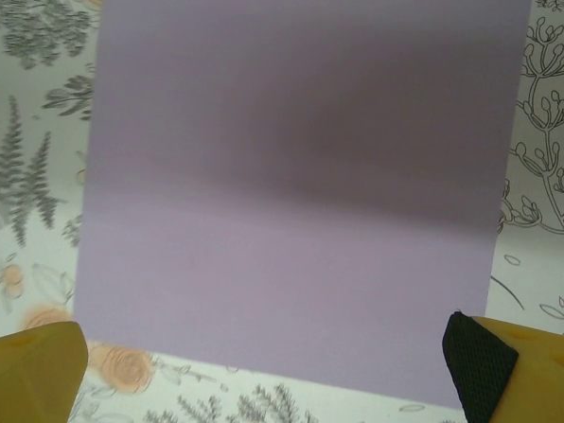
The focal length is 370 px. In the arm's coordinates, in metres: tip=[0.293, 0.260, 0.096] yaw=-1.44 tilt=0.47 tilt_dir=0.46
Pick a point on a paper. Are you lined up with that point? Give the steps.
Paper: at (302, 127)
Spot straight below the gripper: (294, 271)
Offset right in the image ≈ 0.005 m
Offset up in the image ≈ 0.067 m
Image right, in the arm's axes = (cos(yaw), sin(yaw)) = (cos(-1.44), sin(-1.44)) = (0.130, -0.991)
Image up, in the arm's axes = (-sin(yaw), cos(yaw)) = (0.991, 0.130)
Move = offset right × image right + offset up × image up = 0.005 × (0.130, -0.991) + 0.067 × (0.991, 0.130) = (0.067, 0.004) m
New position = tip + move = (0.293, 0.260) + (0.067, 0.004) = (0.360, 0.264) m
Distance to move = √(0.067² + 0.004²) = 0.067 m
Lined up (within 0.02 m)? 0.067 ≥ 0.02, so no
